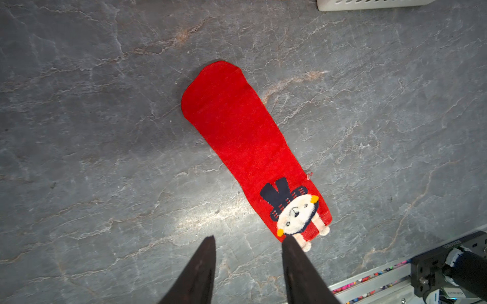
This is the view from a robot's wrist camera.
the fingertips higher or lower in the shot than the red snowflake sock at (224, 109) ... lower
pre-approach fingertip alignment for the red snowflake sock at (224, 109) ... left 2 cm / up 4 cm
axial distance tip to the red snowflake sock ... 13 cm
